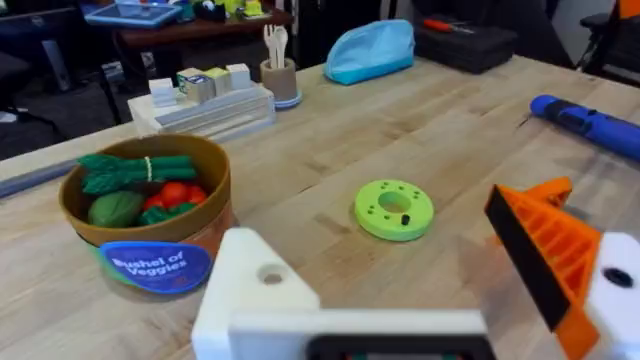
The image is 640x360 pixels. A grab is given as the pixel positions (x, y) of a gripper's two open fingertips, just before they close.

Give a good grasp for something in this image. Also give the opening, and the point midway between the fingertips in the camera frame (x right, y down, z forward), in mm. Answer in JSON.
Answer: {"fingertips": [[341, 207], [398, 211]], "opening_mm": 66, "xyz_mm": [62, 30, 425]}

